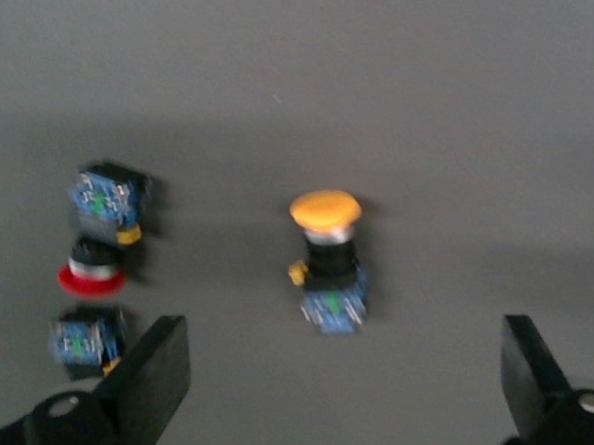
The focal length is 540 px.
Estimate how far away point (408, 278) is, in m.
0.338
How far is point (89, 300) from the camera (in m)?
0.363
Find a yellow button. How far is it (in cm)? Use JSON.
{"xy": [325, 212], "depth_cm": 31.5}
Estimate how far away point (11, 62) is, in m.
0.330
